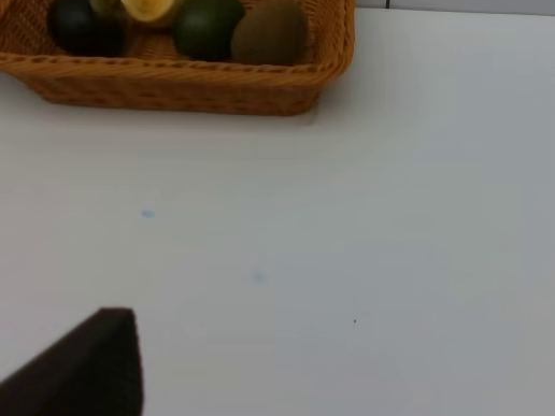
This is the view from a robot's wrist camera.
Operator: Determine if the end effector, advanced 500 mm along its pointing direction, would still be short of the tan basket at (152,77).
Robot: No.
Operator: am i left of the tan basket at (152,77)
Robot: No.
